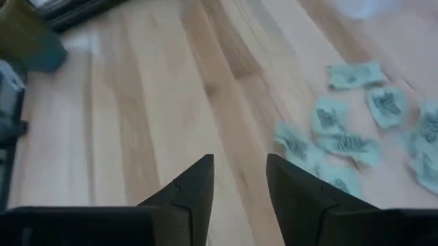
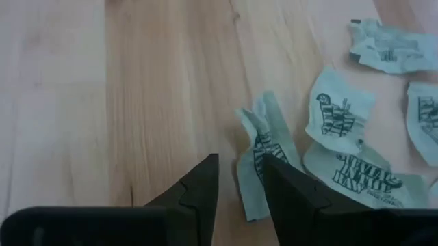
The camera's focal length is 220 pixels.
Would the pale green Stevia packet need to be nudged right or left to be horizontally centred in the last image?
Left
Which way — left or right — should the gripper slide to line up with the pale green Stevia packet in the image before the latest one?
Right
